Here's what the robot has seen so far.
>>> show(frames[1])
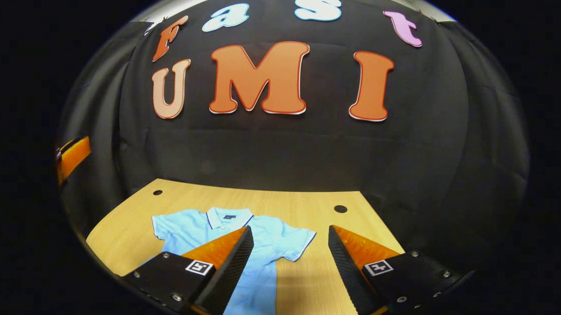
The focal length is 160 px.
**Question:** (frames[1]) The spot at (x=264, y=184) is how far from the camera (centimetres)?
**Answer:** 65.5 cm.

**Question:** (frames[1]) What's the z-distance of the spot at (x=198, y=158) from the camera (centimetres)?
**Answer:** 63.2 cm.

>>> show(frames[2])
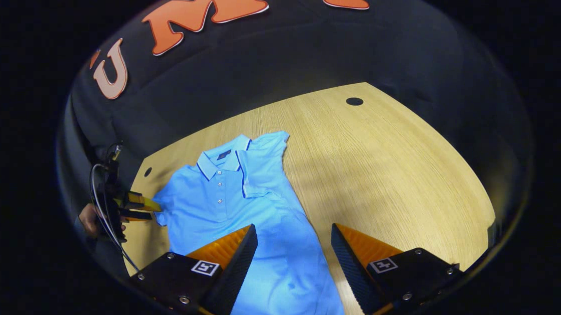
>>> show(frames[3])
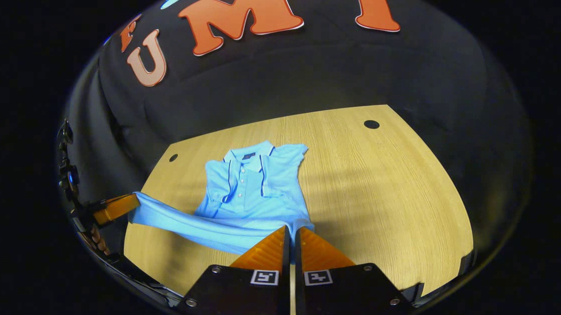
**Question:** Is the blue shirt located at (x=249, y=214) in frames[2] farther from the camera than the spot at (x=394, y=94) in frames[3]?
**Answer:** No.

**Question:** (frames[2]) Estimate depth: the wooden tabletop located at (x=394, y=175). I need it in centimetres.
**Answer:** 22.6 cm.

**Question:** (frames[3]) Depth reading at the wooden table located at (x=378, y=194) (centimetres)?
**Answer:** 27.0 cm.

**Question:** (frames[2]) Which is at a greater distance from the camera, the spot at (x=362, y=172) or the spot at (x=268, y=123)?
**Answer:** The spot at (x=268, y=123).

